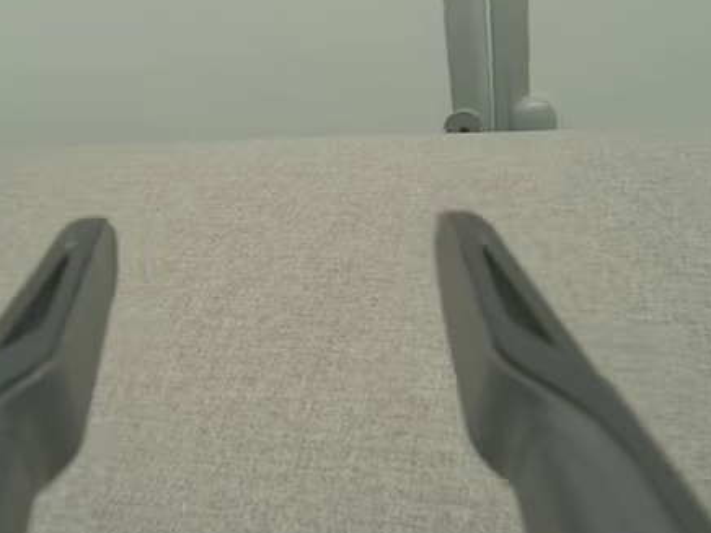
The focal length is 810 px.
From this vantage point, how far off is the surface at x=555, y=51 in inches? Looks like 23.3 inches.
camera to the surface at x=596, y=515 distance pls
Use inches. I'd say 2.9 inches.
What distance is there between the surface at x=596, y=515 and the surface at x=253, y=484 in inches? 7.5 inches
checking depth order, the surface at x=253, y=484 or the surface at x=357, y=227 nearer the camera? I'd say the surface at x=253, y=484.
